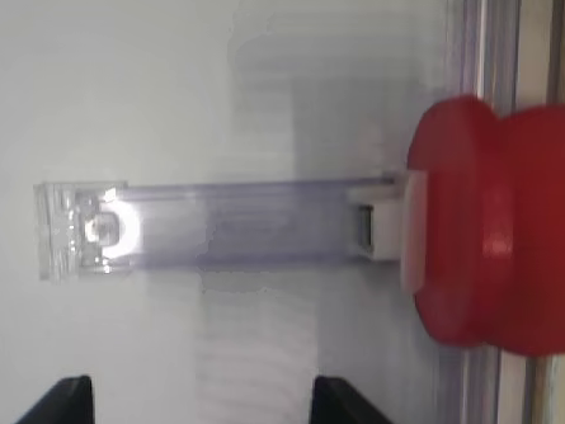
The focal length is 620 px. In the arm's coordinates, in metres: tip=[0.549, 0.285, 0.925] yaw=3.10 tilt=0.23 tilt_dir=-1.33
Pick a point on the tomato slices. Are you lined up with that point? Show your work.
Tomato slices: at (507, 221)
Where the gripper would land: (217, 272)
Error right in the image ≈ 0.081 m
Error up in the image ≈ 0.029 m
Image right, in the arm's axes = (cos(yaw), sin(yaw)) = (cos(3.10), sin(3.10)) = (-0.999, 0.042)
Image up, in the arm's axes = (-sin(yaw), cos(yaw)) = (-0.042, -0.999)
Move = error right × image right + error up × image up = 0.081 × (-0.999, 0.042) + 0.029 × (-0.042, -0.999) = (-0.082, -0.026) m
Goal = tip + move = (0.549, 0.285) + (-0.082, -0.026) = (0.467, 0.259) m
Distance to move = √((-0.082)² + (-0.026)²) = 0.086 m
Lined up (within 0.02 m)? 0.086 ≥ 0.02, so no
